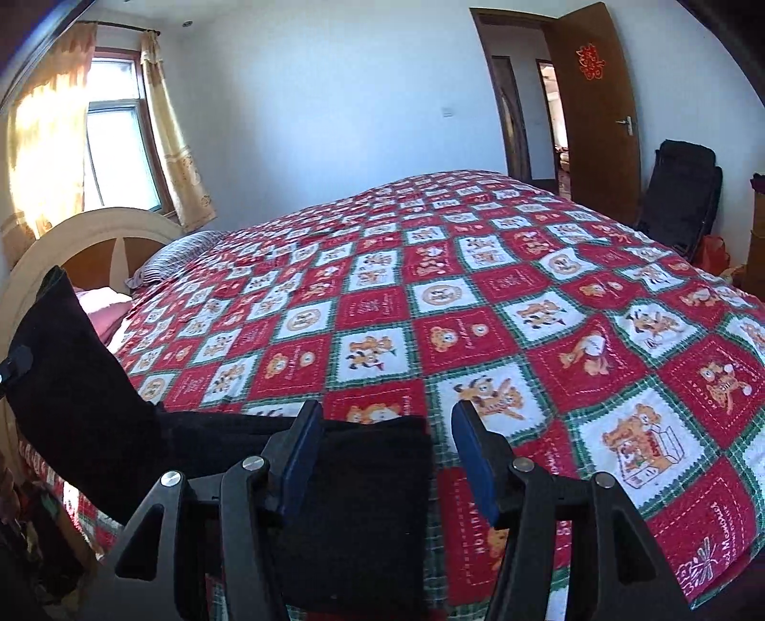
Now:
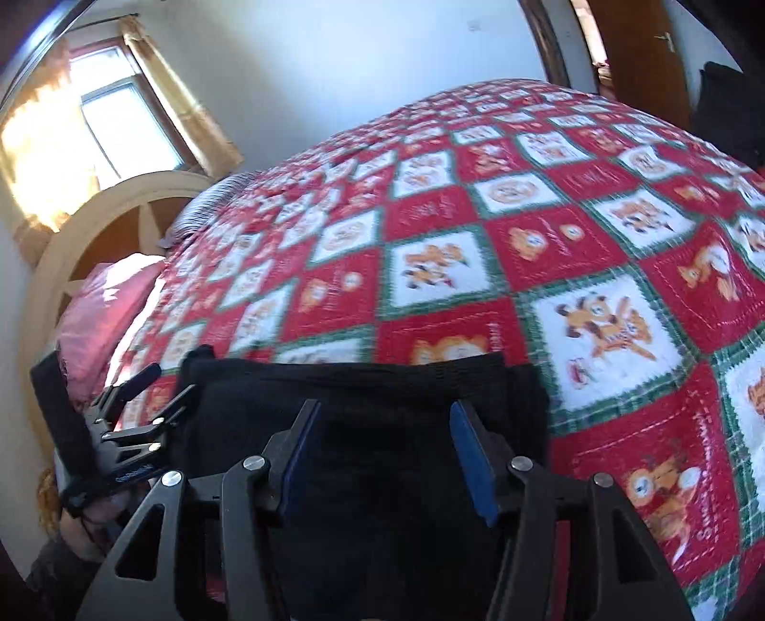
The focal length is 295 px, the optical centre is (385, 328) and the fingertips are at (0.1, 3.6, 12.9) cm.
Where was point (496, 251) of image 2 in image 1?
[417, 345]
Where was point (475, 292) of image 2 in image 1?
[397, 374]
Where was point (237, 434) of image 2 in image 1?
[217, 462]
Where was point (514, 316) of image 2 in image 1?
[422, 392]
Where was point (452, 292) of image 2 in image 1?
[381, 373]
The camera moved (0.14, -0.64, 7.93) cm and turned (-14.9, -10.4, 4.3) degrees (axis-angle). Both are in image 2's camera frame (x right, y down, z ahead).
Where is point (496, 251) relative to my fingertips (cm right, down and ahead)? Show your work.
In image 1: (417, 345)
Lens distortion: too large to triangulate
Depth ~ 20.9 cm
Right of the camera ~ 8.5 cm
Down from the camera ~ -5.9 cm
Offset = (right, down, depth) - fingertips = (8.5, -5.9, 20.9) - (0.1, 3.6, 12.9) = (8.4, -9.5, 8.0) cm
Would the fingertips close on that exact spot? no
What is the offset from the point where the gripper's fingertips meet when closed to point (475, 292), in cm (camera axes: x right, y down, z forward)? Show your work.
In image 1: (397, 374)
Lens distortion: too large to triangulate
Depth ~ 19.2 cm
Right of the camera ~ 6.1 cm
Down from the camera ~ -2.5 cm
Offset = (right, down, depth) - fingertips = (6.1, -2.5, 19.2) - (0.1, 3.6, 12.9) = (6.0, -6.1, 6.3) cm
Would the fingertips close on that exact spot? no
